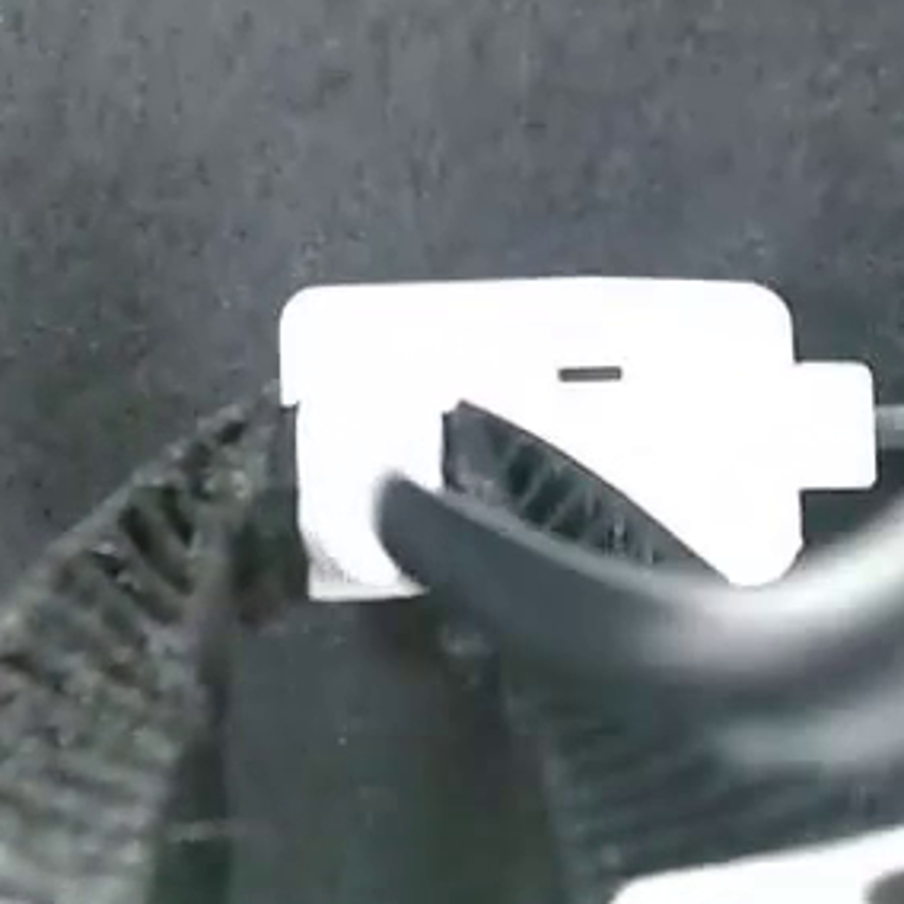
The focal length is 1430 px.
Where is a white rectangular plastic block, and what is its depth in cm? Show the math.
Location: (552, 421)
Edge pixels: (299, 444), (874, 424)
Apparent span = √((874 - 299)² + (444 - 424)²) = 575 px
Actual span ≈ 5.0 cm
Distance from the camera = focal length · actual span / apparent span = 1430 · 5.0 / 575 = 12.4 cm
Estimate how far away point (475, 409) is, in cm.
12.5
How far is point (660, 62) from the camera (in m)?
0.130
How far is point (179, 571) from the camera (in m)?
0.106
